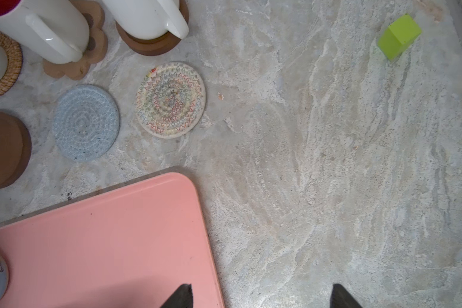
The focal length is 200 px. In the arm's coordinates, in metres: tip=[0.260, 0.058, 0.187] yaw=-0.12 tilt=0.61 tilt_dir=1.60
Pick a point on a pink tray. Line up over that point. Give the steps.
Pink tray: at (100, 258)
Where the gripper would land: (267, 240)
Error right in the picture: about -0.234 m
Error up in the picture: about -0.023 m
Picture right, in the arm's axes = (cos(yaw), sin(yaw)) = (cos(-0.12), sin(-0.12)) = (0.993, -0.120)
Picture up, in the arm's axes = (-sin(yaw), cos(yaw)) = (0.120, 0.993)
Move = error right * picture right + error up * picture up = -0.234 * (0.993, -0.120) + (-0.023) * (0.120, 0.993) = (-0.235, 0.005) m
Target = tip + move = (0.260, 0.058) + (-0.235, 0.005) = (0.025, 0.063) m
Length of the move = sqrt((-0.235)^2 + 0.005^2) = 0.235 m
Lined up before the move (within 0.02 m)? 0.235 >= 0.02, so no
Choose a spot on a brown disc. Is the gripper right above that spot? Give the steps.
Brown disc: at (156, 46)
Where the gripper would land: (267, 240)
Error right in the picture: about -0.159 m
Error up in the picture: about 0.261 m
Picture right, in the arm's axes = (cos(yaw), sin(yaw)) = (cos(-0.12), sin(-0.12)) = (0.993, -0.120)
Picture up, in the arm's axes = (-sin(yaw), cos(yaw)) = (0.120, 0.993)
Move = error right * picture right + error up * picture up = -0.159 * (0.993, -0.120) + 0.261 * (0.120, 0.993) = (-0.127, 0.278) m
Target = tip + move = (0.260, 0.058) + (-0.127, 0.278) = (0.133, 0.336) m
Length of the move = sqrt((-0.127)^2 + 0.278^2) = 0.306 m
Lined up (within 0.02 m)? 0.306 >= 0.02, so no
